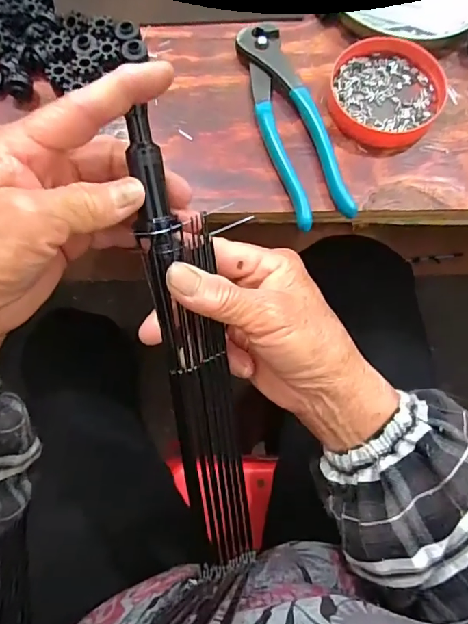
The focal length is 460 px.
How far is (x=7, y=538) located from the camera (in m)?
0.432

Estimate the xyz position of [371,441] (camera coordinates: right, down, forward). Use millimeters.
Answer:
(75, 71, 252)

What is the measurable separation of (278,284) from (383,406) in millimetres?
88

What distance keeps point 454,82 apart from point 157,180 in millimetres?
256

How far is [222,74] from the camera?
0.346m

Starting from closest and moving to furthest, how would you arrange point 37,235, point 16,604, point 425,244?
point 37,235 → point 16,604 → point 425,244

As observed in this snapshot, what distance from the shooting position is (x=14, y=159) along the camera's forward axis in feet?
0.666

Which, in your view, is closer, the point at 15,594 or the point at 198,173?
the point at 198,173

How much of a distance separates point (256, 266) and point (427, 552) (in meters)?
0.174

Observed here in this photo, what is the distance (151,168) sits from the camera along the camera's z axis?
23.5cm

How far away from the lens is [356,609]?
0.241 m

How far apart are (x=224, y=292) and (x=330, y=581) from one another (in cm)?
22.3

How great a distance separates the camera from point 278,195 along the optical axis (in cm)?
31.6

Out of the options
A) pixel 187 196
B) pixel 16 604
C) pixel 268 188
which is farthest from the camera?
pixel 16 604

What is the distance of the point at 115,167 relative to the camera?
0.805 ft

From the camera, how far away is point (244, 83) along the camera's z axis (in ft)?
1.122

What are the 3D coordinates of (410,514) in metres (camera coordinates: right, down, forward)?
(0.090, 0.103, 0.235)

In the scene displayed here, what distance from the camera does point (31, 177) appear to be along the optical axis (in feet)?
0.691

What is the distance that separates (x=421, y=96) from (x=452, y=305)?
2.895 ft

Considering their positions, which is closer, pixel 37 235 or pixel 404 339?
pixel 37 235

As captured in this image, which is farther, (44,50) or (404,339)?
(404,339)

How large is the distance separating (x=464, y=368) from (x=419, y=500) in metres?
0.978

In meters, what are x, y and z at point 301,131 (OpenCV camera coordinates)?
(0.048, -0.130, 0.331)
